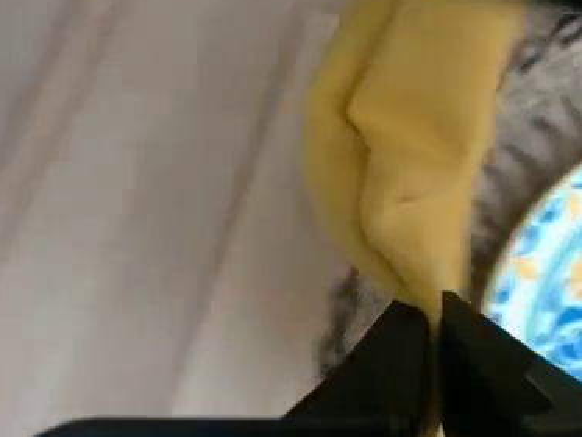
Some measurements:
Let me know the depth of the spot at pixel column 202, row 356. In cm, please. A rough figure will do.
21
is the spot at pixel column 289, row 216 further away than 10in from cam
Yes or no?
No
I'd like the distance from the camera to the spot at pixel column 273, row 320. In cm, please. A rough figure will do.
21
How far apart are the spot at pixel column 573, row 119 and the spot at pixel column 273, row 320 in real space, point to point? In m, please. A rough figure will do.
0.16
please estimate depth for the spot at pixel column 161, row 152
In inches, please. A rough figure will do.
8
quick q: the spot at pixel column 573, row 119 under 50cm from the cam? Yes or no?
Yes
